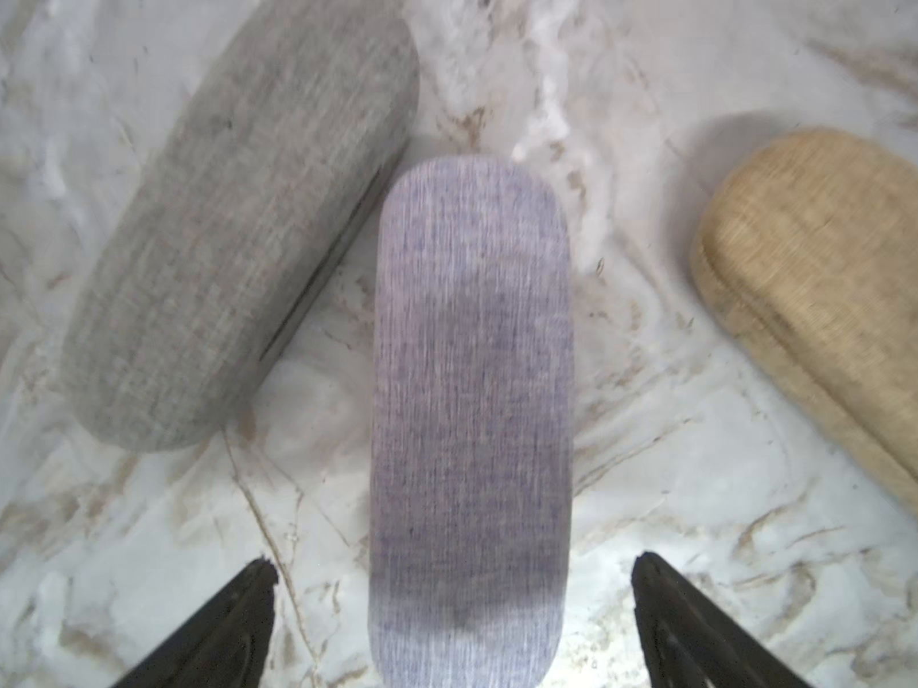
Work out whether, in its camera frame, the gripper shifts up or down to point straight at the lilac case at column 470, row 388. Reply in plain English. Going by the hand-eye camera, the hand must shift toward the lilac case at column 470, row 388 up.
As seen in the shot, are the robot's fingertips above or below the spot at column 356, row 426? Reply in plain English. In the shot, the robot's fingertips are below the spot at column 356, row 426.
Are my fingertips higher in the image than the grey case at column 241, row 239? No.
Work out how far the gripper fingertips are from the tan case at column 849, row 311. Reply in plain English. Measured from the fingertips, the tan case at column 849, row 311 is 12.7 cm away.
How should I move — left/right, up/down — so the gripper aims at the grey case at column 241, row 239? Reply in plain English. The planar move that aligns the end effector with the grey case at column 241, row 239 is 6.2 cm left and 6.6 cm up.
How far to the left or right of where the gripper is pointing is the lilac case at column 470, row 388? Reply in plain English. Seen from the wrist camera, the lilac case at column 470, row 388 is offset from the fingertips by 0.5 cm right.
